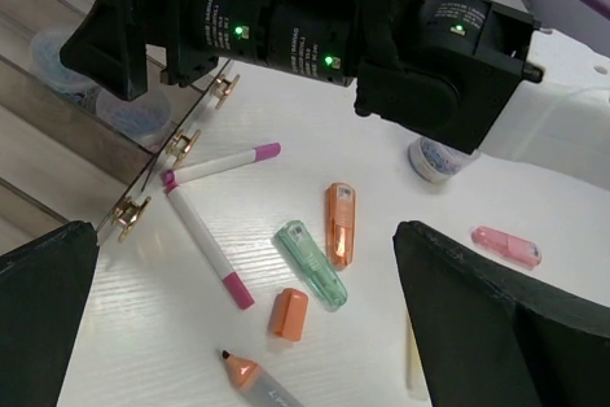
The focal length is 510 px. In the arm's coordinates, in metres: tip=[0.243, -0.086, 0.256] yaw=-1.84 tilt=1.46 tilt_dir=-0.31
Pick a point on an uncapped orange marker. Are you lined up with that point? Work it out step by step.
Uncapped orange marker: pixel (273, 402)
Going straight down, the gripper lands at: (118, 381)
Offset right in the picture ~ 0.113 m
Offset up in the picture ~ -0.008 m
Picture right, in the arm's axes = (cos(yaw), sin(yaw)) = (cos(-1.84), sin(-1.84)) = (-0.266, -0.964)
Picture up, in the arm's axes = (-sin(yaw), cos(yaw)) = (0.964, -0.266)
Move = offset right * picture right + offset up * picture up = 0.113 * (-0.266, -0.964) + (-0.008) * (0.964, -0.266) = (-0.038, -0.107) m
Target = tip + move = (0.243, -0.086) + (-0.038, -0.107) = (0.205, -0.193) m
Distance to move = sqrt((-0.038)**2 + (-0.107)**2) = 0.114 m
Lined up (within 0.02 m)? 0.114 >= 0.02, so no
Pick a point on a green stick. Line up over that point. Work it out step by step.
Green stick: pixel (310, 263)
Going straight down, the gripper lands at: (118, 381)
Offset right in the picture ~ 0.148 m
Offset up in the picture ~ 0.105 m
Picture right, in the arm's axes = (cos(yaw), sin(yaw)) = (cos(-1.84), sin(-1.84)) = (-0.266, -0.964)
Picture up, in the arm's axes = (-sin(yaw), cos(yaw)) = (0.964, -0.266)
Move = offset right * picture right + offset up * picture up = 0.148 * (-0.266, -0.964) + 0.105 * (0.964, -0.266) = (0.062, -0.171) m
Target = tip + move = (0.243, -0.086) + (0.062, -0.171) = (0.305, -0.257) m
Distance to move = sqrt(0.062**2 + (-0.171)**2) = 0.182 m
Lined up before the move (within 0.02 m)? 0.182 >= 0.02, so no
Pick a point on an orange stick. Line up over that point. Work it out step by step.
Orange stick: pixel (339, 224)
Going straight down, the gripper lands at: (118, 381)
Offset right in the picture ~ 0.181 m
Offset up in the picture ~ 0.148 m
Picture right, in the arm's axes = (cos(yaw), sin(yaw)) = (cos(-1.84), sin(-1.84)) = (-0.266, -0.964)
Picture up, in the arm's axes = (-sin(yaw), cos(yaw)) = (0.964, -0.266)
Move = offset right * picture right + offset up * picture up = 0.181 * (-0.266, -0.964) + 0.148 * (0.964, -0.266) = (0.095, -0.214) m
Target = tip + move = (0.243, -0.086) + (0.095, -0.214) = (0.338, -0.300) m
Distance to move = sqrt(0.095**2 + (-0.214)**2) = 0.234 m
Lined up before the move (within 0.02 m)? 0.234 >= 0.02, so no
